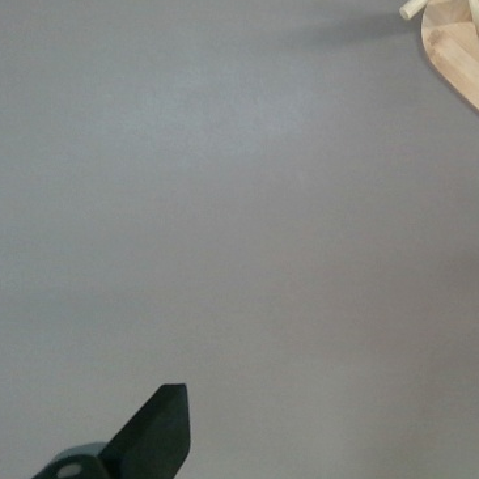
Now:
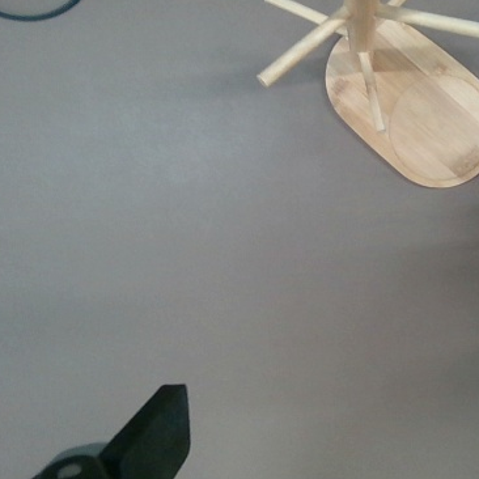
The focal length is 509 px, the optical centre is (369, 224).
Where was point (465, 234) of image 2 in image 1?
out of view
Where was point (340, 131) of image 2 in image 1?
[434, 82]
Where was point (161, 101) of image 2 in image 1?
[260, 54]
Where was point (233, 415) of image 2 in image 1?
[325, 358]
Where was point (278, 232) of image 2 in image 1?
[371, 182]
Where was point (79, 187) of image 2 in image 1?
[182, 139]
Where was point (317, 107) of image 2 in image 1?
[411, 59]
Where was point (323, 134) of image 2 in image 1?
[417, 85]
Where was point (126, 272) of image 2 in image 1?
[225, 221]
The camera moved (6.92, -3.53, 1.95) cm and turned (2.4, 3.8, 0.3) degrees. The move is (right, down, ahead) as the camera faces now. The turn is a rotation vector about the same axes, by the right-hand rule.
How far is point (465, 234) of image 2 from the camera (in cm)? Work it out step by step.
In image 1: out of view, so can't triangulate
Estimated depth ≈ 60.6 cm
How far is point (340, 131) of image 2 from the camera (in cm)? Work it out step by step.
In image 1: (434, 82)
Lens distortion: small
Without the rotation = (434, 82) rotated by (-2.4, -3.8, -0.3) degrees = (399, 105)
Disparity in x = 399 − 340 = 59 px
Pixels from centre = 399 − 369 = 30 px
Depth = (focal length × move right − pixels from centre × move ahead) / disparity = (509 × 6.92 − 30 × 1.95) / 59 = (3522.28 − 58.5) / 59 = 3463.78 / 59 = 58.7 cm
